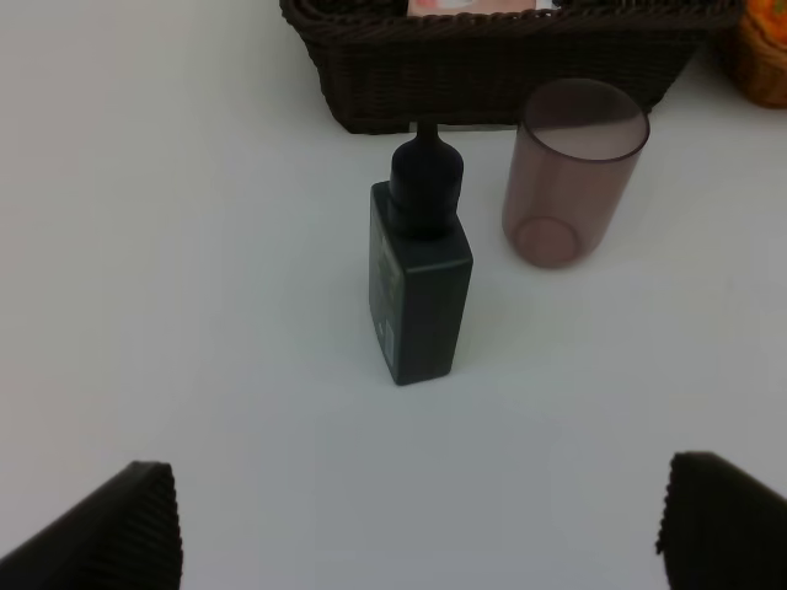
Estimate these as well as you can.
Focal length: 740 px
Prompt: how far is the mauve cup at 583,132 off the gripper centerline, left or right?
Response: About 0.100 m to the right.

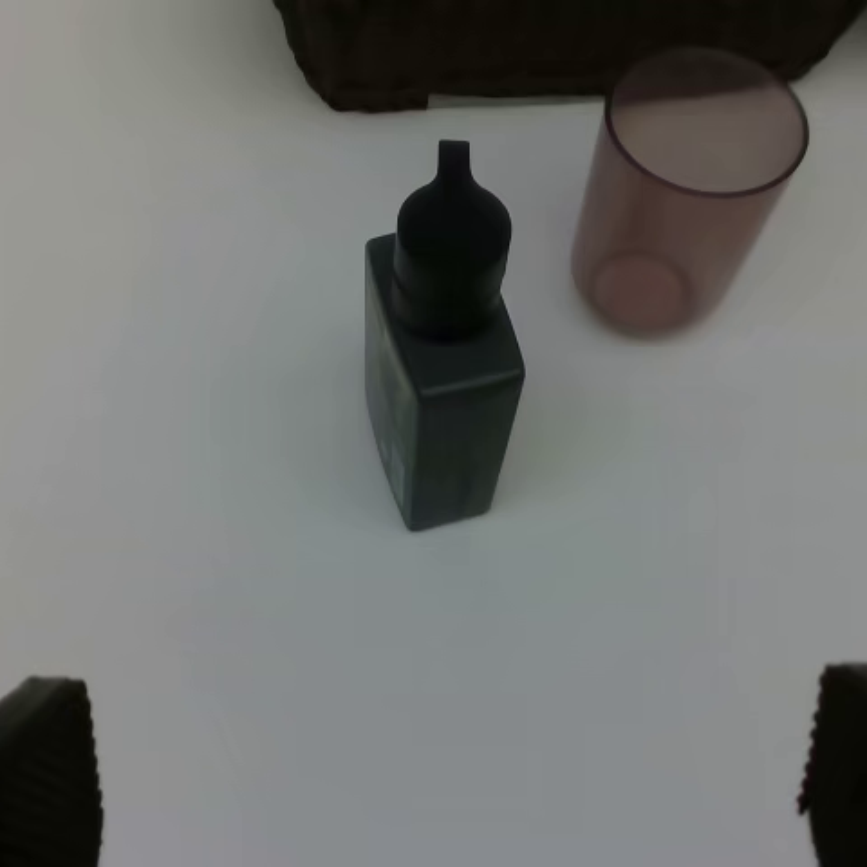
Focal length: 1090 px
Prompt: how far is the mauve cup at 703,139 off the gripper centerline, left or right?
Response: About 0.097 m to the right.

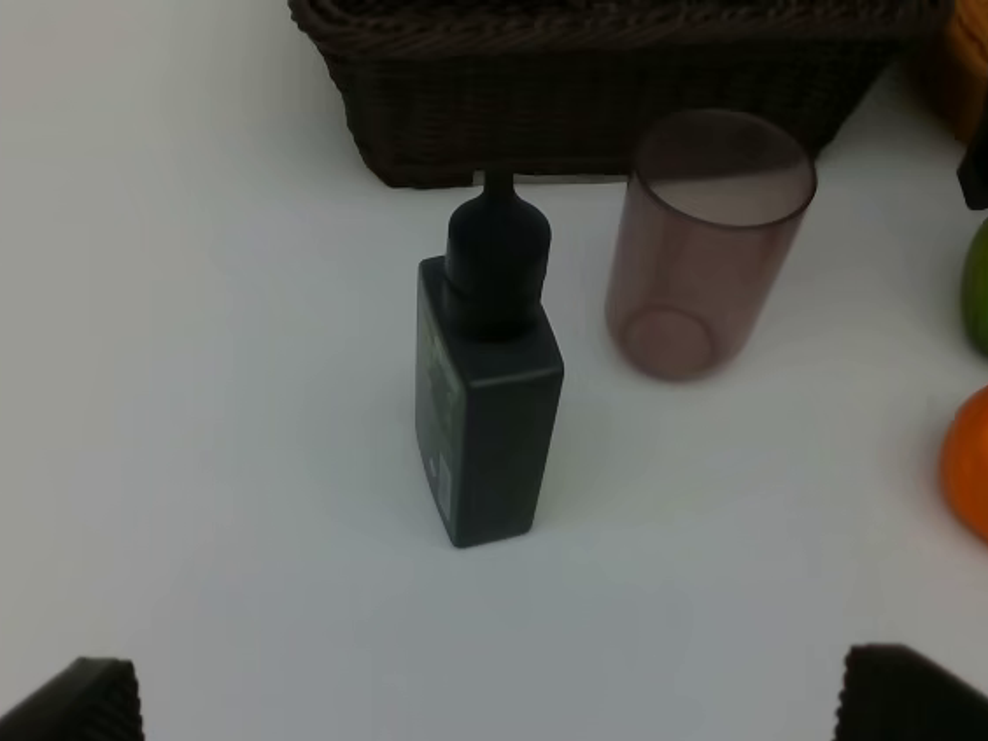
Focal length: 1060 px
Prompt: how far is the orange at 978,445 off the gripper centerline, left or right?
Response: About 0.193 m to the right.

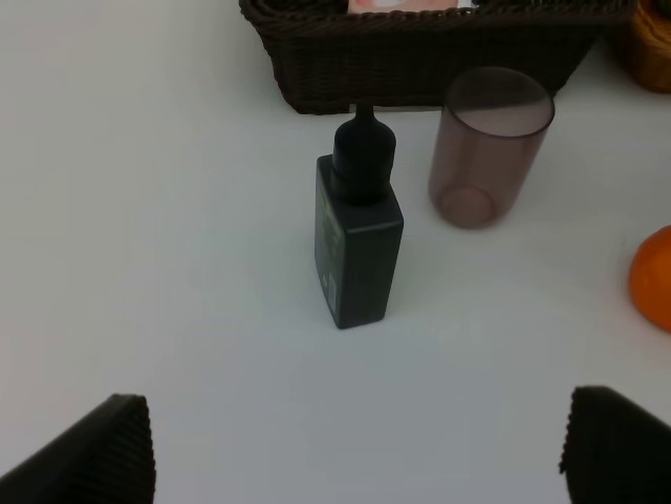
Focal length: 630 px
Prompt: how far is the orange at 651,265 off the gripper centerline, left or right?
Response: About 0.194 m to the right.

